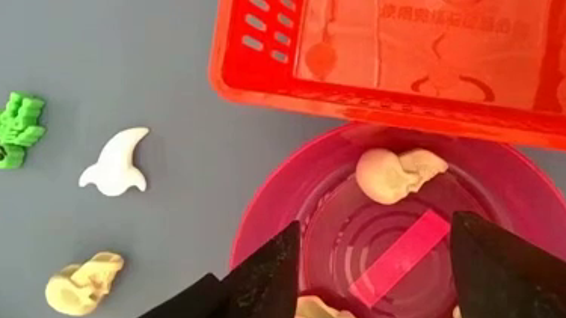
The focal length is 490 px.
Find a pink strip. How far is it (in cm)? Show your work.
Pixel: (420, 240)
Edges: (358, 298), (441, 219)
Size in the image = sqrt((441 - 358)^2 + (298 - 219)^2) = 115 px
Real size ≈ 4.7 cm
Distance = focal length * real size / size in the image = 490 * 4.7 / 115 = 20.0 cm
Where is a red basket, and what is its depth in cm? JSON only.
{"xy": [516, 8], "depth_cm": 19.2}
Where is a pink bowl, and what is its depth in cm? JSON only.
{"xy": [492, 184], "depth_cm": 18.6}
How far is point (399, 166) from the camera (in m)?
0.180
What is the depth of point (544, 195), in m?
0.156
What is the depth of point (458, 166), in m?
0.191
